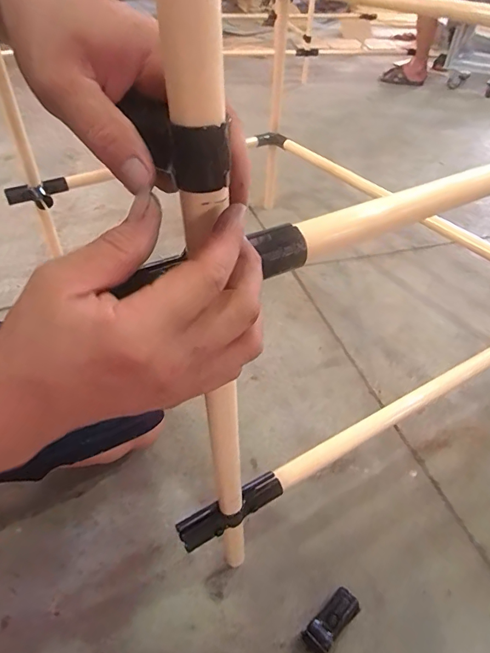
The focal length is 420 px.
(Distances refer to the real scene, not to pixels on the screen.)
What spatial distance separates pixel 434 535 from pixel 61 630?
54.5 centimetres

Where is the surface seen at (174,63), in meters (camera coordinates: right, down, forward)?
(-0.031, -0.115, 0.182)

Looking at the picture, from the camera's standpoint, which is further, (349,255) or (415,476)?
(349,255)

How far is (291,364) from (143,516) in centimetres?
39.8

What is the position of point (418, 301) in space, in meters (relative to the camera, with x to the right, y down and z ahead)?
(0.428, -0.063, 1.035)

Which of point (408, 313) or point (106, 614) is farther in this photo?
point (408, 313)

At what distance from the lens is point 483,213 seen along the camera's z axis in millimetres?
1372

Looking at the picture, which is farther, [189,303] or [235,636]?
[235,636]

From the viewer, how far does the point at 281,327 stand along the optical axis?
0.937 meters

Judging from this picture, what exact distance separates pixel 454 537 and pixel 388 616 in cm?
16.4

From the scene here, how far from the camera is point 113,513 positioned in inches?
25.46

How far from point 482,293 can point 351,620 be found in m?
0.854

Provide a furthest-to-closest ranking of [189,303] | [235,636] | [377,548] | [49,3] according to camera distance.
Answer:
[377,548], [235,636], [49,3], [189,303]

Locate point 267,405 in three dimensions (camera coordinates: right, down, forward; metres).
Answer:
(0.042, 0.151, 0.798)

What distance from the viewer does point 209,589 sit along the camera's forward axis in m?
0.576

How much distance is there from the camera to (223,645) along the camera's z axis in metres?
0.540

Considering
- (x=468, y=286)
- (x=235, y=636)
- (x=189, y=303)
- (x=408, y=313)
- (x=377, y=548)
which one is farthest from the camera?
(x=468, y=286)

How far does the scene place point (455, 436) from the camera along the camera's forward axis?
0.780 meters

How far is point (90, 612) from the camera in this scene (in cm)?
55.0

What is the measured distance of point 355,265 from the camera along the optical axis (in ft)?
3.699

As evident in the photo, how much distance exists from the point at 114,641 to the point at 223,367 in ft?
1.673

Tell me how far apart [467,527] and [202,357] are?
65.9 centimetres

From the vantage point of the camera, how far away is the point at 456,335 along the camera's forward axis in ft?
3.122
